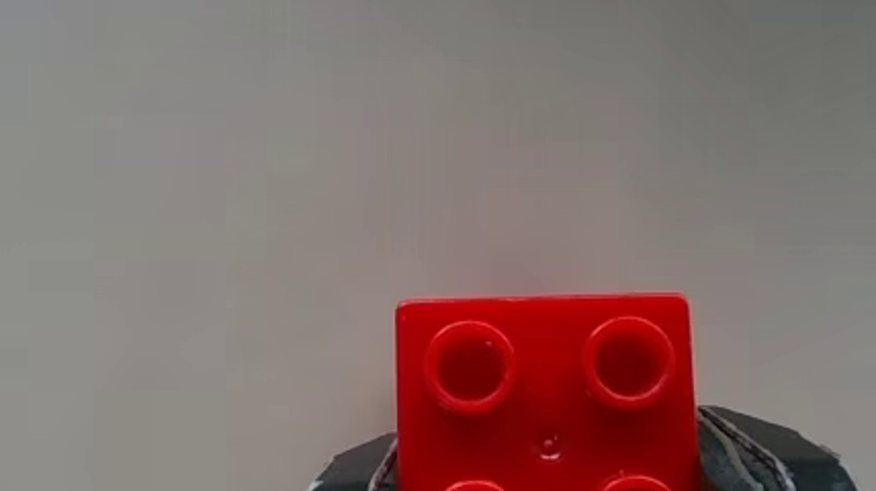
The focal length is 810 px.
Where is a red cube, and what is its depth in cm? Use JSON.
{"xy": [549, 469], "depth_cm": 8.2}
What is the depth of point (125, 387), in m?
0.110
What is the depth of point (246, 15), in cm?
11.9
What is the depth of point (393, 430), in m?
0.109
